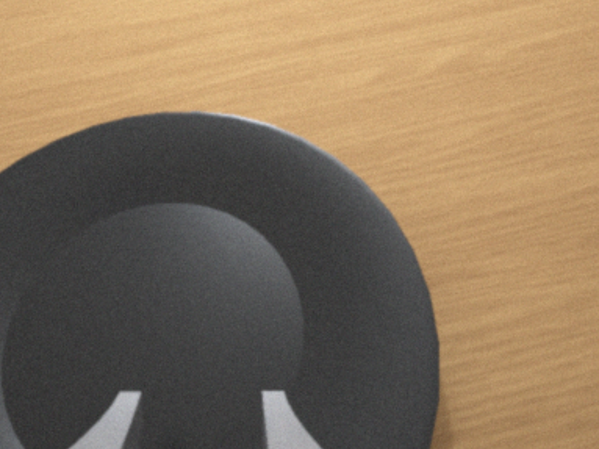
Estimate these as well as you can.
### I want to know how far the plate at pixel x=157, y=307 is from the camera. I need it in cm. Digits only.
19.1

### The spot at pixel x=50, y=337 nearer to the lens than the spot at pixel x=91, y=222?
Yes

### Is the spot at pixel x=518, y=172 or the spot at pixel x=71, y=385 the nearer one?
spot at pixel x=71, y=385

### Depth of the spot at pixel x=430, y=32 from the viewer (cm)? Digits only.
29.7

### The spot at pixel x=316, y=82 — depth (cm)? Digits only.
27.2

### Tell me how far into the scene the spot at pixel x=418, y=233 sits, measured from the camera. I need it in cm. Digits only.
21.8

### what is distance between the plate at pixel x=157, y=307 and the spot at pixel x=50, y=337
I need it in cm. Digits only.
4.3

